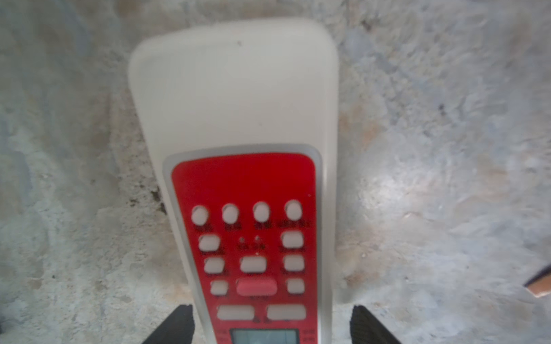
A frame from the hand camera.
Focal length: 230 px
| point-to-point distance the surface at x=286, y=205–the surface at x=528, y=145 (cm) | 8.1 |
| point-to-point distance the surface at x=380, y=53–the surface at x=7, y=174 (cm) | 14.2 |
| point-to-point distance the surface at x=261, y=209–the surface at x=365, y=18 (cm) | 5.7 |
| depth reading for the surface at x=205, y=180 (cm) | 6.4 |
